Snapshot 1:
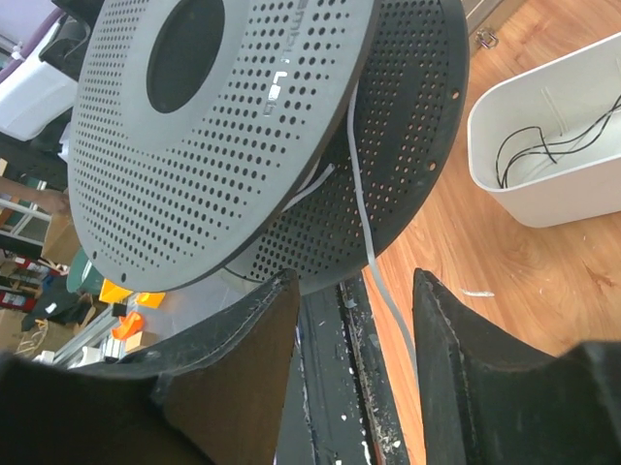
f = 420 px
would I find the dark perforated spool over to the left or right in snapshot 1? right
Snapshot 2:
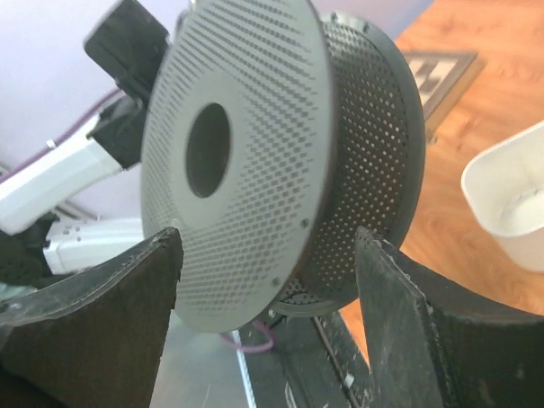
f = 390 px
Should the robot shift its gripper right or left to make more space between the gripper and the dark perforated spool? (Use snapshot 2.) left
